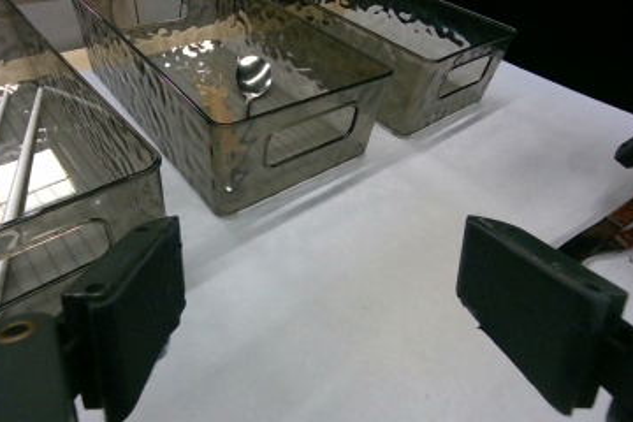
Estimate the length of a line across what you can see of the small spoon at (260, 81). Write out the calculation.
Physical span ≈ 3.4 cm
Edges: (240, 88), (272, 78)
Span in the image = sqrt((272 - 240)^2 + (88 - 78)^2) = 34 px
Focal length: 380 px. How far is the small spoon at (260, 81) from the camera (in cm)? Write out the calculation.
Distance from the camera = focal length * physical span / span in the image = 380 * 3.4 / 34 = 38.0 cm
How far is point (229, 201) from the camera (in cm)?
25.6
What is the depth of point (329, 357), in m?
0.204
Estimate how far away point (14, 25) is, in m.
0.311
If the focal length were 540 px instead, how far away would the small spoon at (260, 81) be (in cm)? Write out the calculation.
Distance from the camera = focal length * physical span / span in the image = 540 * 3.4 / 34 = 54.0 cm
